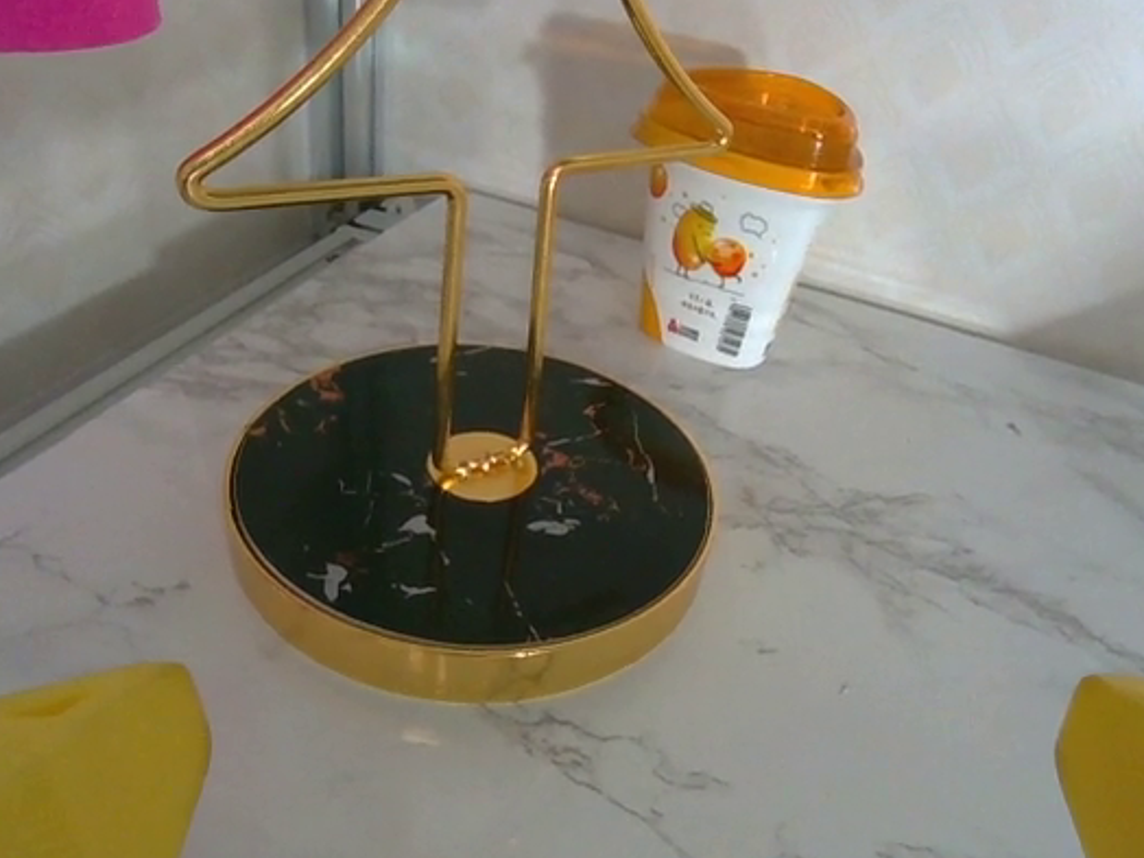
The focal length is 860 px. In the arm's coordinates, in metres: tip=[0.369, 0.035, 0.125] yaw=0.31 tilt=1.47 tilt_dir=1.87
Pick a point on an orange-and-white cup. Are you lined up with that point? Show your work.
Orange-and-white cup: at (736, 223)
Going straight down, the gripper lands: below the image
Error right in the image ≈ 0.046 m
Error up in the image ≈ 0.276 m
Image right, in the arm's axes = (cos(yaw), sin(yaw)) = (cos(0.31), sin(0.31)) = (0.952, 0.305)
Image up, in the arm's axes = (-sin(yaw), cos(yaw)) = (-0.305, 0.952)
Move = error right · image right + error up · image up = 0.046 · (0.952, 0.305) + 0.276 · (-0.305, 0.952) = (-0.040, 0.277) m
New position = tip + move = (0.369, 0.035) + (-0.040, 0.277) = (0.329, 0.312) m
Distance to move = √((-0.040)² + 0.277²) = 0.280 m
Lined up (within 0.02 m)? 0.280 ≥ 0.02, so no
